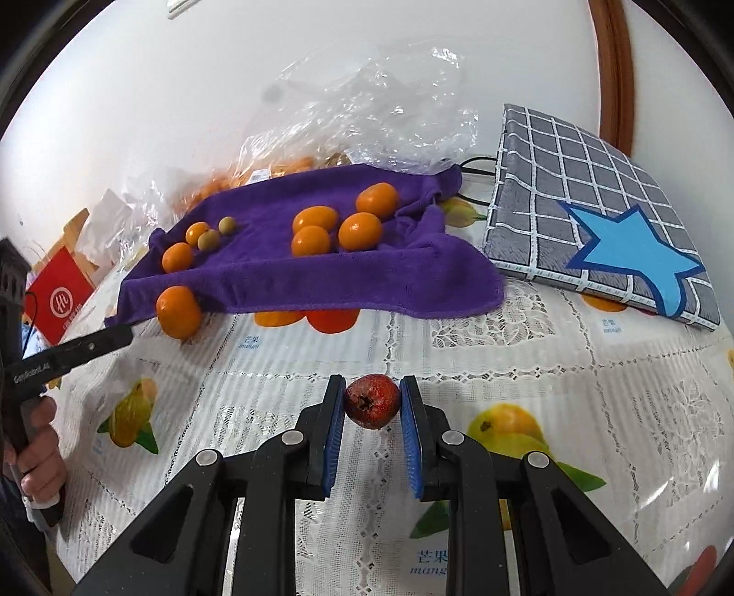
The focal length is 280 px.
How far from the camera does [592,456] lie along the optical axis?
0.303 ft

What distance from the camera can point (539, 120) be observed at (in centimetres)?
27.1

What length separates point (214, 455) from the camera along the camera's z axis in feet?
0.207

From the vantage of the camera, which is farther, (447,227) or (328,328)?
(447,227)

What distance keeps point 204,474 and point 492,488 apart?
73 mm

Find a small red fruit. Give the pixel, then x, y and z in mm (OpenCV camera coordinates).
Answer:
(371, 401), at (0, 34, 104)

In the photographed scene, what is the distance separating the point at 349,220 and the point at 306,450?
182 millimetres

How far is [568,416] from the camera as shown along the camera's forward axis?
11.2cm

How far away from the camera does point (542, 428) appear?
11.2 cm

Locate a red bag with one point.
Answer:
(60,293)

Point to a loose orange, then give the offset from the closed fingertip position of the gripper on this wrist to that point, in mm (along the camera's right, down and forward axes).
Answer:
(179,312), offset (-146, -37, 48)

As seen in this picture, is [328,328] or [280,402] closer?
[280,402]

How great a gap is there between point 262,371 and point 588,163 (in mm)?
399

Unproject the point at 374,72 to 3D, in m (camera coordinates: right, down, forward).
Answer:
(0.002, -0.321, 0.275)

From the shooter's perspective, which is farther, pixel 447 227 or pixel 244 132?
pixel 244 132

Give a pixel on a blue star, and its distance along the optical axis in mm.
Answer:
[596, 220], 192 mm

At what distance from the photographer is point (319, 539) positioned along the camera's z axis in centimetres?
9.1

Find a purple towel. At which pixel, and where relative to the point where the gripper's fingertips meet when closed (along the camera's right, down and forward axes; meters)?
[275,274], offset (-0.068, -0.063, 0.055)

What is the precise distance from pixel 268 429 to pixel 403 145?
333 mm

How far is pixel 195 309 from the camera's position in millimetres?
189

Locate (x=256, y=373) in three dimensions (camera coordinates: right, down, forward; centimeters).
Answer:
(-7.3, 3.8, 16.4)

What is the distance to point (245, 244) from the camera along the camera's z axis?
280mm
